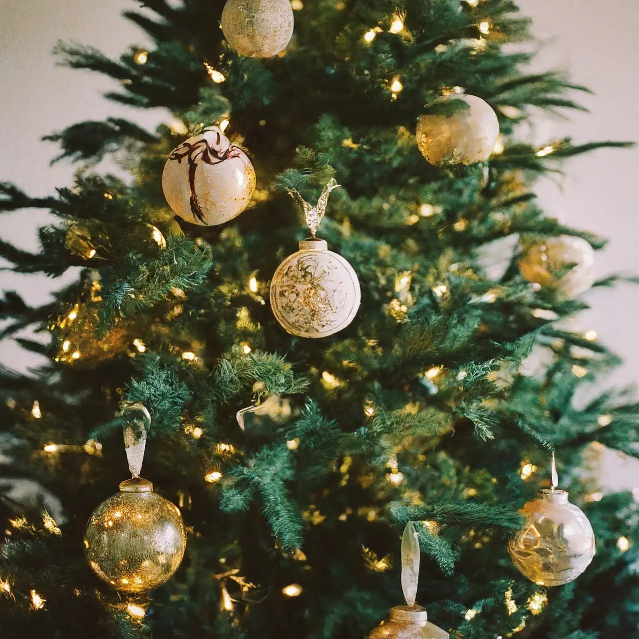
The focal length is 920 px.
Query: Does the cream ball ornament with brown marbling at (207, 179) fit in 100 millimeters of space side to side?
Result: Yep.
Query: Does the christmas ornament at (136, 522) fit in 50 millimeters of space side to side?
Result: Nope.
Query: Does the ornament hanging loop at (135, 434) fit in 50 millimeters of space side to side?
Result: Yep.
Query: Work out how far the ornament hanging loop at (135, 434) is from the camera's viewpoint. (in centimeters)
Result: 75.4
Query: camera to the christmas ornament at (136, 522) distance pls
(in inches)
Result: 29.0
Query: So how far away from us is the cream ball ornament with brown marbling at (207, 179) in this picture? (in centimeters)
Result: 73.1
